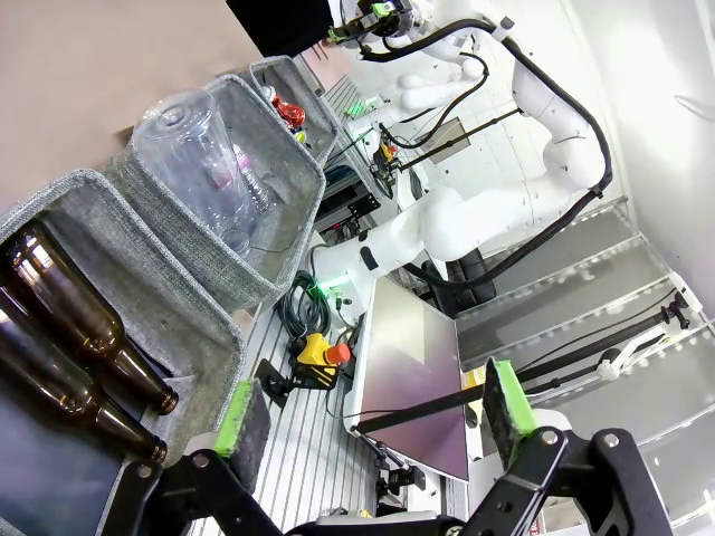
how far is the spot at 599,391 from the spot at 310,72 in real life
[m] 2.59 m.
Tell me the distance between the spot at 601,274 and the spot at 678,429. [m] 1.38 m.
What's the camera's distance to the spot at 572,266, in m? 2.99 m.
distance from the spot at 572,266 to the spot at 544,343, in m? 0.72 m.
